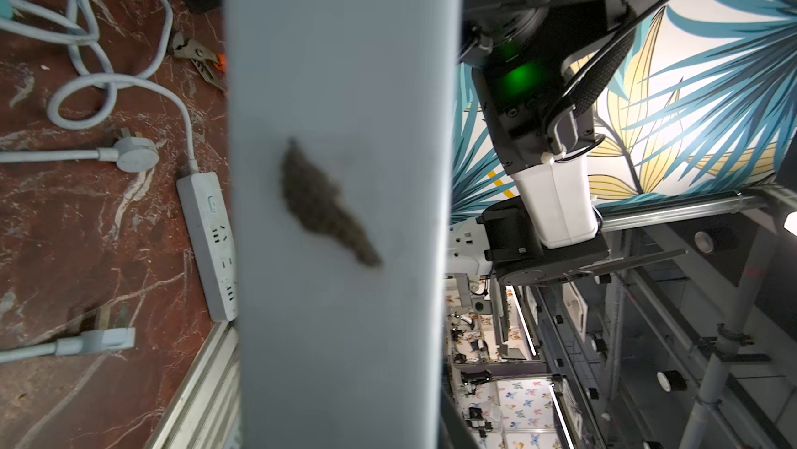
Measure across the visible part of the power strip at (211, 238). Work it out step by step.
Actual size ~ 17.5 cm
Opposite edges: (195, 173), (232, 319)
Size in the image = sqrt((232 - 195)**2 + (319 - 173)**2) = 151 px
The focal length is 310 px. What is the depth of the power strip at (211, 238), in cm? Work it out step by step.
Depth = focal length * actual size / size in the image = 310 * 17.5 / 151 = 35.9 cm
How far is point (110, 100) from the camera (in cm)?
30.1
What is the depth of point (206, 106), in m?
0.447
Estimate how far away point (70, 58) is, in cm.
28.4
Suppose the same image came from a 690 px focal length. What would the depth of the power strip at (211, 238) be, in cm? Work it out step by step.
Depth = focal length * actual size / size in the image = 690 * 17.5 / 151 = 80.0 cm
